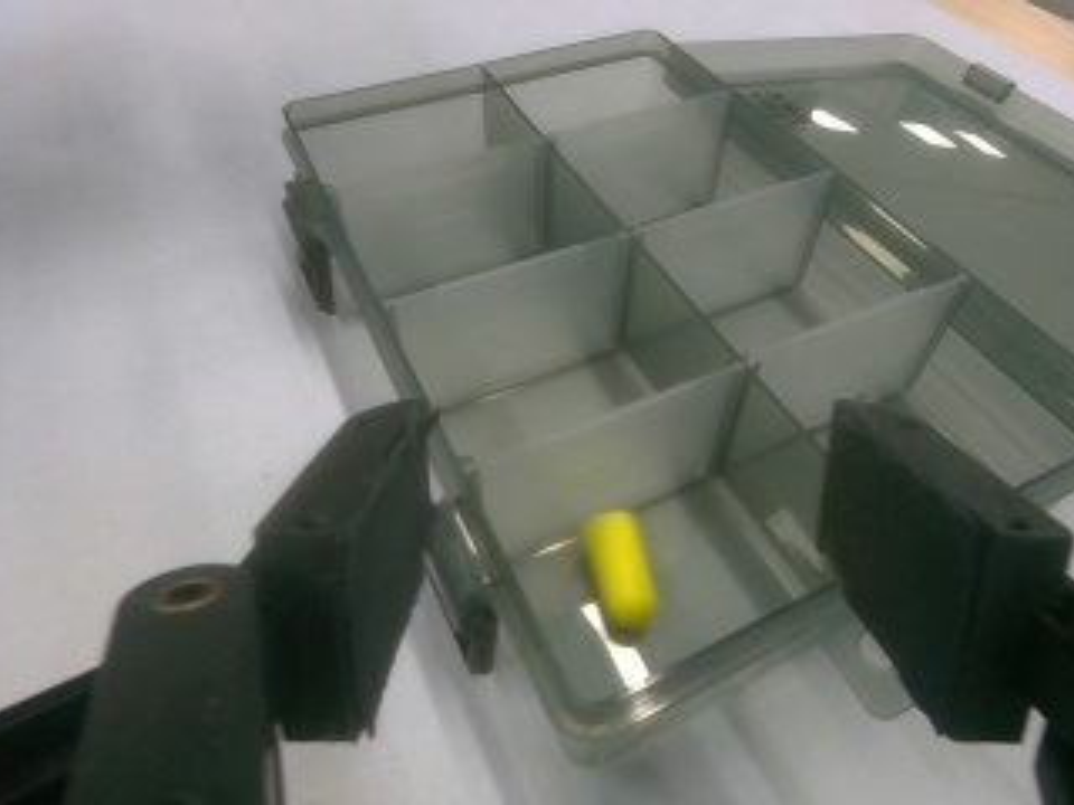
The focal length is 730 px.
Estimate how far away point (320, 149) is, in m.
0.23
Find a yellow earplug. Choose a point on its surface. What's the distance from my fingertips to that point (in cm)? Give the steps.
Where the fingertips would meet: at (620, 445), depth ≈ 11.2 cm
Yellow earplug: at (615, 555), depth ≈ 15.9 cm
Forward = object depth − fingertip depth = 15.9 − 11.2 = 4.7 cm
Right of the fingertips ≈ 0.3 cm
Down from the fingertips ≈ 2.7 cm
Total distance = √(forward² + right² + down²) = √(4.7² + 0.3² + 2.7²) = 5.4 cm
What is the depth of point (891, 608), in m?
0.08
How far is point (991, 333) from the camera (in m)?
0.17
